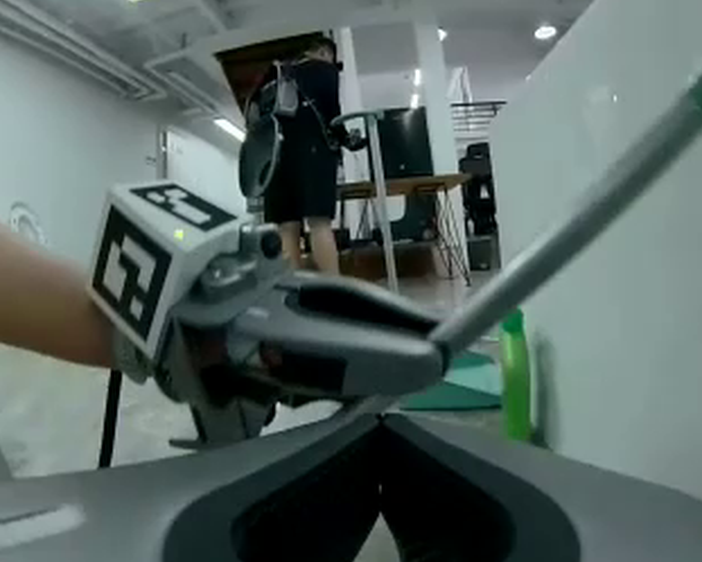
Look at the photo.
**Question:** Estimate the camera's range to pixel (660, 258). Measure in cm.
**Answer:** ~20 cm

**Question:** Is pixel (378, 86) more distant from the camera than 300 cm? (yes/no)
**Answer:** Yes

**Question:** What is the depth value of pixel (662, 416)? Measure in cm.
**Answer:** ~20 cm

